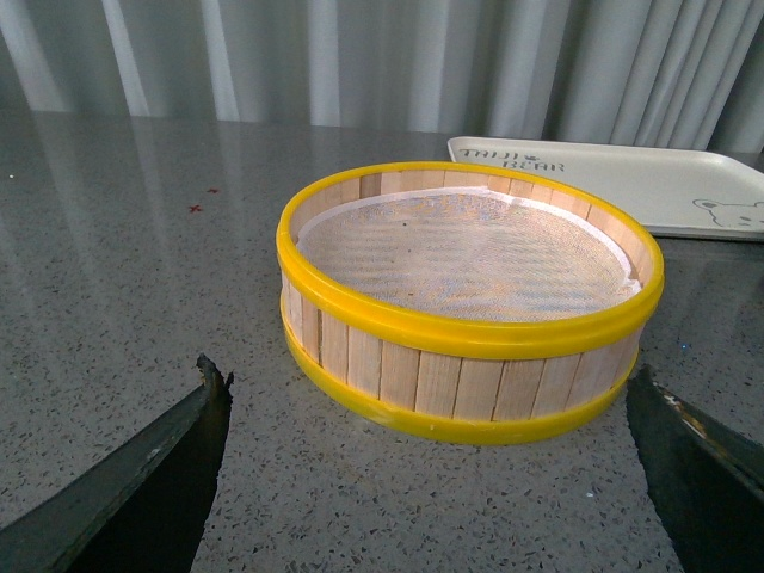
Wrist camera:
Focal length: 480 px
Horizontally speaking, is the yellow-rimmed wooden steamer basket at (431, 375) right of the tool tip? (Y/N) Y
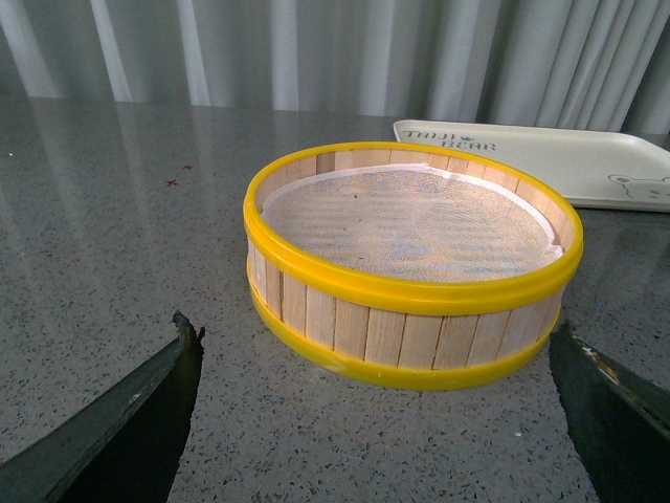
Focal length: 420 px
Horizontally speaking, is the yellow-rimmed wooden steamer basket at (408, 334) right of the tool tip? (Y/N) Y
